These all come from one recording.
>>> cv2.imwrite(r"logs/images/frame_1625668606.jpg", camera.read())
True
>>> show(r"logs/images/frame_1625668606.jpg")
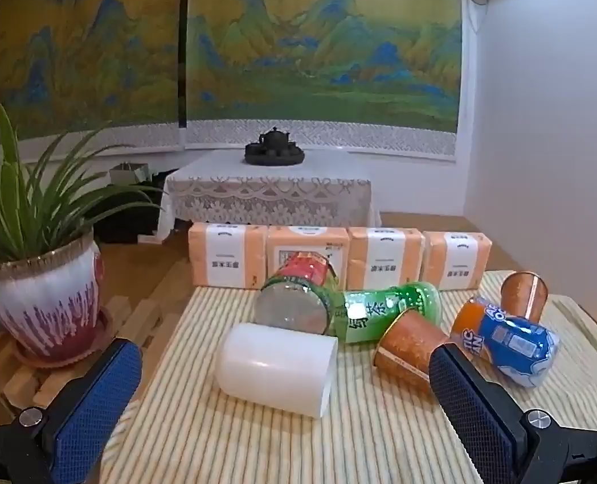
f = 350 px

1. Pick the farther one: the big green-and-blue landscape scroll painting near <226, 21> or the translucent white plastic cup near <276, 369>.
The big green-and-blue landscape scroll painting, it's more distant.
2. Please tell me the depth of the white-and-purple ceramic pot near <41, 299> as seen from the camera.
Approximately 0.280 m.
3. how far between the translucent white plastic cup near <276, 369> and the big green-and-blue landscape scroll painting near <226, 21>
Close to 1.783 m.
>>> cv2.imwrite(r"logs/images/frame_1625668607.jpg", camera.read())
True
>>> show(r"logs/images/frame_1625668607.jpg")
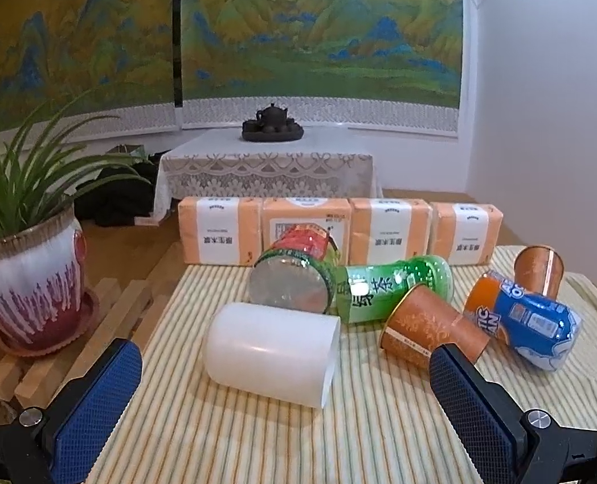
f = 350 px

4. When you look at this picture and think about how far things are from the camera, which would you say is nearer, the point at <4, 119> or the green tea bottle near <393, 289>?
Should be the green tea bottle near <393, 289>.
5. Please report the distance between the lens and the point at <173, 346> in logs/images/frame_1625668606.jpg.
It's about 0.371 m away.
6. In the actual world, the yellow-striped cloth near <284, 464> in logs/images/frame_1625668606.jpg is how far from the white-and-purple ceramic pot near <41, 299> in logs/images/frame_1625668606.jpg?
Best guess: 0.278 m.
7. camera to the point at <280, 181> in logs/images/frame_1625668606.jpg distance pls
Looks like 1.136 m.
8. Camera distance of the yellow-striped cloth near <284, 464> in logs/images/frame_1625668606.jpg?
Depth: 0.241 m.
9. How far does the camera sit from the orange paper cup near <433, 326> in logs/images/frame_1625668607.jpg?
Its depth is about 0.272 m.
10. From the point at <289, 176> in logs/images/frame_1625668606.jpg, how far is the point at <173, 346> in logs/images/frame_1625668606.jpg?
That's roughly 0.849 m.
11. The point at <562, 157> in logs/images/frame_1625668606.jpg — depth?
0.990 m from the camera.
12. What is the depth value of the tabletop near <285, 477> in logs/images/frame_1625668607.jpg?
Maybe 0.202 m.
